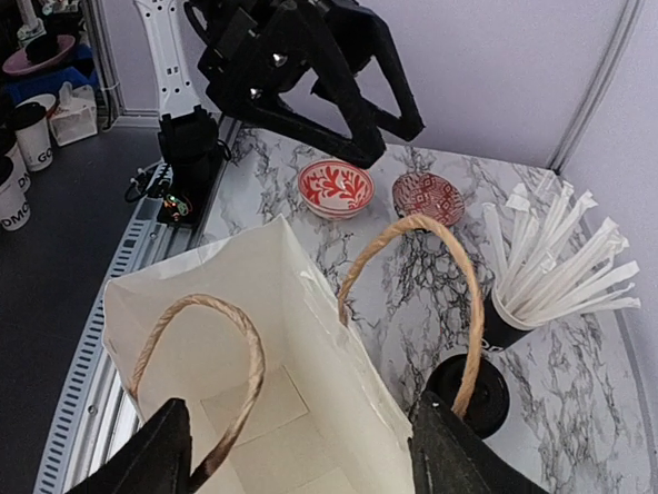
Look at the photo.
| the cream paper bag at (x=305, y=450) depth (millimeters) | 372 |
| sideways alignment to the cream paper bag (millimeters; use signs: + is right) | 8 |
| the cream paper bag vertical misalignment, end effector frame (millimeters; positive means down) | 298 |
